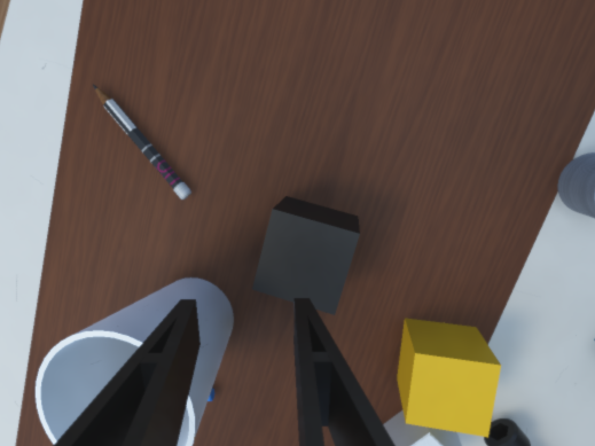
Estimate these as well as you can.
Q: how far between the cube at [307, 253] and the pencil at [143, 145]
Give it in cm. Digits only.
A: 14.3
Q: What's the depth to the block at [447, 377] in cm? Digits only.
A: 24.5
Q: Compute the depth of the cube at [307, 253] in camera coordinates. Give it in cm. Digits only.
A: 23.6
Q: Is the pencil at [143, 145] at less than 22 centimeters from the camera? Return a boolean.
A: False
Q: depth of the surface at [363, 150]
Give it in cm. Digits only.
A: 27.0
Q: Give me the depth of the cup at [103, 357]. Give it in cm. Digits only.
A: 25.2
